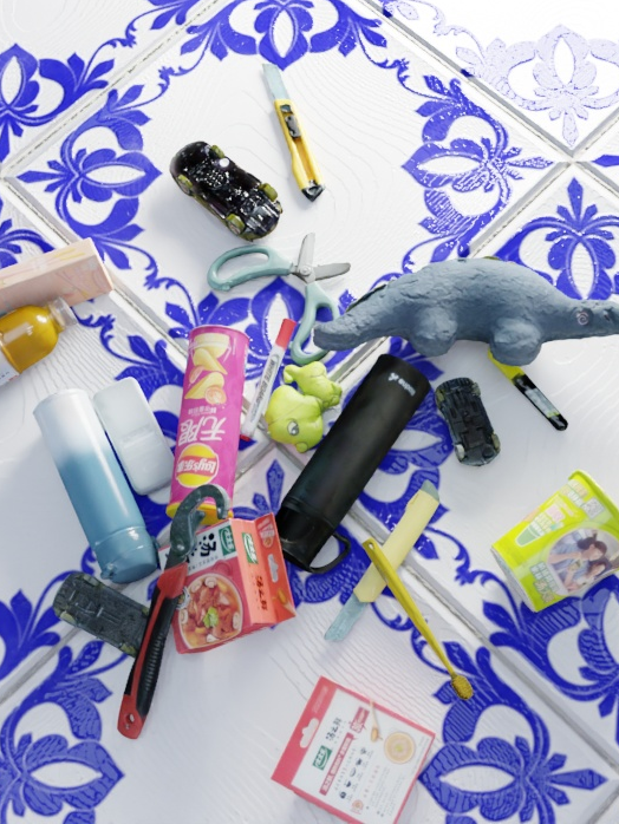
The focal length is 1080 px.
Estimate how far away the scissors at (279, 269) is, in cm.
126.0
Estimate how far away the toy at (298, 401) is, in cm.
120.4
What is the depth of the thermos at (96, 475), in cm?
117.1
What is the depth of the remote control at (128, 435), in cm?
121.0
